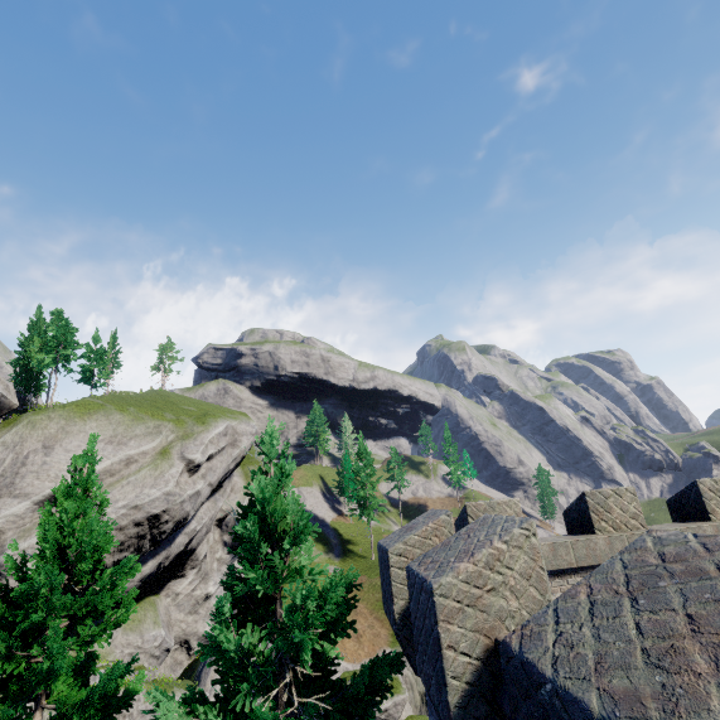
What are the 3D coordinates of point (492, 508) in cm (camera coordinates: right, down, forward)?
(313, 355, 983)

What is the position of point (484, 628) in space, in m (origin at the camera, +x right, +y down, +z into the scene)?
(1.21, 2.62, 4.07)

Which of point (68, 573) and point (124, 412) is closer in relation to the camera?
point (68, 573)

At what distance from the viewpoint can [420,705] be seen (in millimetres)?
37119

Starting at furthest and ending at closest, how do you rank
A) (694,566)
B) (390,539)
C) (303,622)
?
(390,539) > (303,622) > (694,566)

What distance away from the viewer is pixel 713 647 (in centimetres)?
170

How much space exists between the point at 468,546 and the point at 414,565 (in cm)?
86

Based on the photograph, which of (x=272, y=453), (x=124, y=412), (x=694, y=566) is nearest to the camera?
(x=694, y=566)

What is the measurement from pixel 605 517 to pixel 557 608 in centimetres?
908

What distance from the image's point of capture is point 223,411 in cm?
5039

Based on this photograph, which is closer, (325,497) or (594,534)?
(594,534)

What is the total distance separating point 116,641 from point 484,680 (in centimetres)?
4240

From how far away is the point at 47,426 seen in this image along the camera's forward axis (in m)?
33.9

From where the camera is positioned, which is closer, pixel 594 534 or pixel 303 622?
pixel 303 622

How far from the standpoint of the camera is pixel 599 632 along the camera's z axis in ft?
7.05

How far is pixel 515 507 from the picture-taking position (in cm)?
989

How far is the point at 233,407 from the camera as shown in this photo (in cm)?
7843

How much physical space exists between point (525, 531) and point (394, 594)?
132 inches

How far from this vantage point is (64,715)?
8.81m

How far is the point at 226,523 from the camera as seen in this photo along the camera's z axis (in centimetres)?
4892

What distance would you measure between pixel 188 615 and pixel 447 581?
163ft

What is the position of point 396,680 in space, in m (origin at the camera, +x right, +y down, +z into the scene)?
(2.86, 25.81, 33.59)

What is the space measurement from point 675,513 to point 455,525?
602 centimetres
